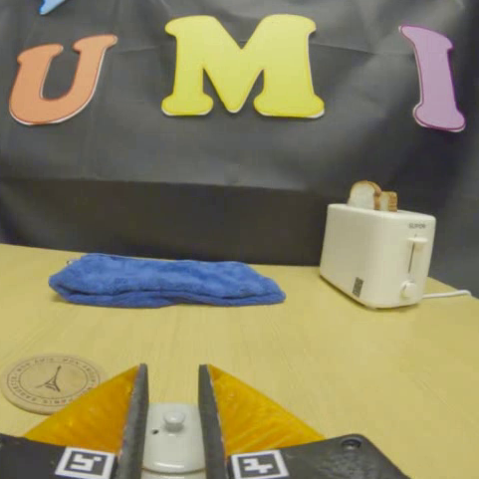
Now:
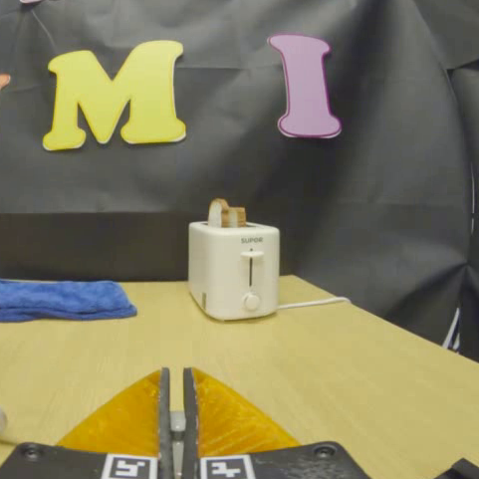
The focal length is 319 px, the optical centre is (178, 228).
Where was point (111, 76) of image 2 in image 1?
[239, 44]
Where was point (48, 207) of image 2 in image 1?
[168, 177]
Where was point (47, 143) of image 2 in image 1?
[167, 108]
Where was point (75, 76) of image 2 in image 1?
[198, 40]
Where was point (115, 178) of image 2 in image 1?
[246, 151]
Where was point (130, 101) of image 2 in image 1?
[264, 71]
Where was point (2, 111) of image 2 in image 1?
[109, 72]
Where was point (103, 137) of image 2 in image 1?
[233, 106]
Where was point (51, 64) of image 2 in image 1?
[168, 26]
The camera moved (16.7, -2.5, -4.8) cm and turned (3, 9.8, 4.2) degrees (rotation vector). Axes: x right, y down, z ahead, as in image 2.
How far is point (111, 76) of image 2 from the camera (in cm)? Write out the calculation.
Match in image 1: (239, 44)
Lens distortion: too large to triangulate
Estimated depth: about 71.9 cm
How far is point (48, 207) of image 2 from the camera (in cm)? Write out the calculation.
Match in image 1: (168, 177)
Lens distortion: too large to triangulate
Estimated depth: about 72.7 cm
